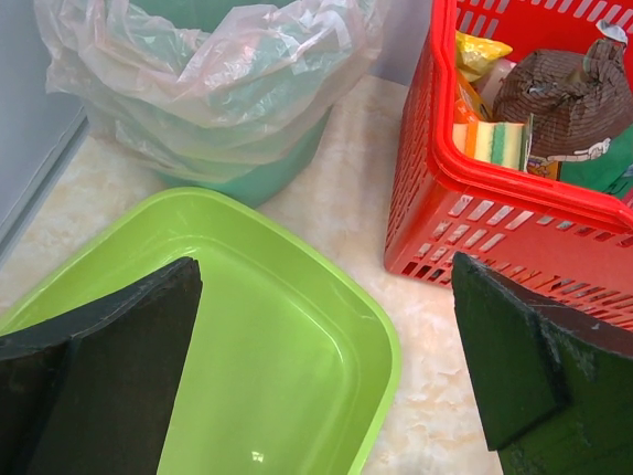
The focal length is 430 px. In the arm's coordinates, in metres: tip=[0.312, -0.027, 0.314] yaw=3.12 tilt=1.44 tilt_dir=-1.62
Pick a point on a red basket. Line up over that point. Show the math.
Red basket: pixel (569, 242)
Going straight down, the gripper lands at: (264, 401)
Gap right in the image ≈ 0.213 m
Gap up in the image ≈ 0.093 m
Image right, in the arm's axes = (cos(yaw), sin(yaw)) = (cos(3.12), sin(3.12)) = (-1.000, 0.022)
Image up, in the arm's axes = (-sin(yaw), cos(yaw)) = (-0.022, -1.000)
Move = gap right × image right + gap up × image up = 0.213 × (-1.000, 0.022) + 0.093 × (-0.022, -1.000) = (-0.215, -0.088) m
New position = tip + move = (0.312, -0.027) + (-0.215, -0.088) = (0.097, -0.115) m
Distance to move = √((-0.215)² + (-0.088)²) = 0.232 m
Lined up already (within 0.02 m)? 0.232 ≥ 0.02, so no
